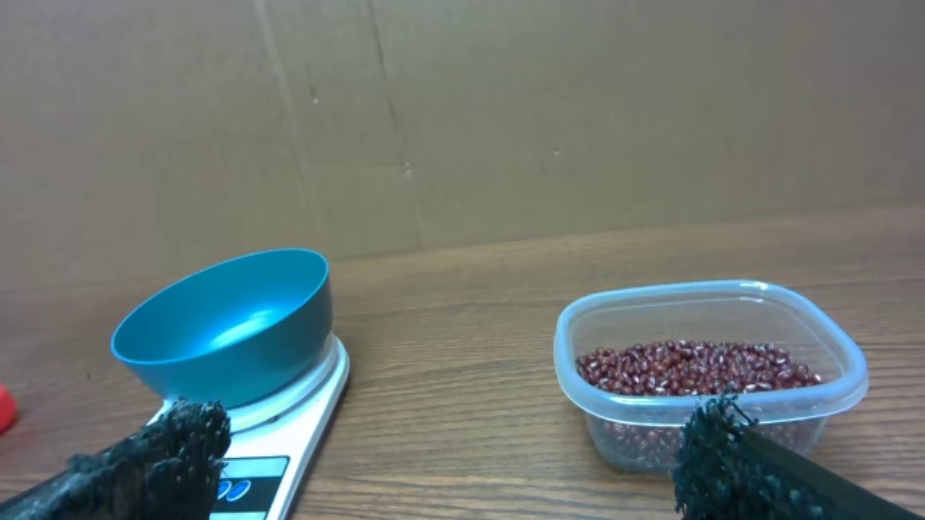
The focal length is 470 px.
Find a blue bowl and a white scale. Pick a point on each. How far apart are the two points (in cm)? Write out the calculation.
Blue bowl: pixel (268, 302), depth ~ 45.5 cm
White scale: pixel (278, 425), depth ~ 34.6 cm
Offset across the image ~ 9.6 cm
Depth offset = 45.5 - 34.6 = 10.9 cm
Distance = sqrt(offset across the image**2 + depth offset**2) = sqrt(9.6**2 + 10.9**2) = 14.5 cm
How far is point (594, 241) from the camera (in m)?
0.584
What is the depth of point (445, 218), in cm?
63.3
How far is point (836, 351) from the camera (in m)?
0.254
